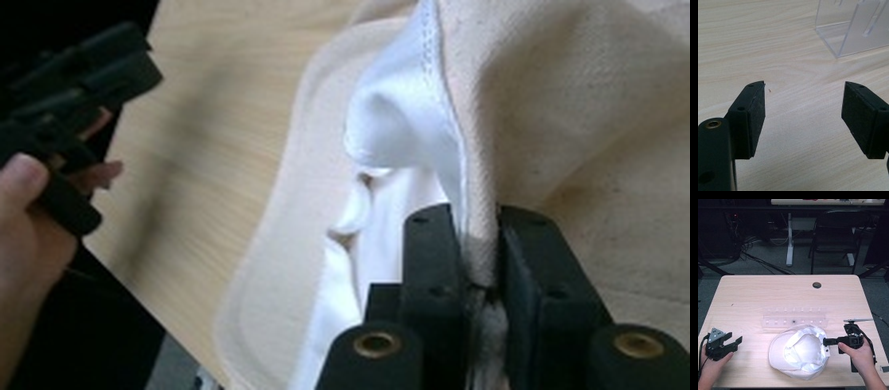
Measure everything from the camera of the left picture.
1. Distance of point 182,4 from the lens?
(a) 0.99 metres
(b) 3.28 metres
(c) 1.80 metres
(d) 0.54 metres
d
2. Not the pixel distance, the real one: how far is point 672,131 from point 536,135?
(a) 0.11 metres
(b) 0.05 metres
b
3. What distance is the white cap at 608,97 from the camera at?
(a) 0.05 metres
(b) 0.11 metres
b
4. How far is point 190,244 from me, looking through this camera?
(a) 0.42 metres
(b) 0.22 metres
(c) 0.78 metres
a
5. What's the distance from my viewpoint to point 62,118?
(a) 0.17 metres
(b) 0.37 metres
b
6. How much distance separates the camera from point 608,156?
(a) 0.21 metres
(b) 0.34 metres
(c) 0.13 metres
c
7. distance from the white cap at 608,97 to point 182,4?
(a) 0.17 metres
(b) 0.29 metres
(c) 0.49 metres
c
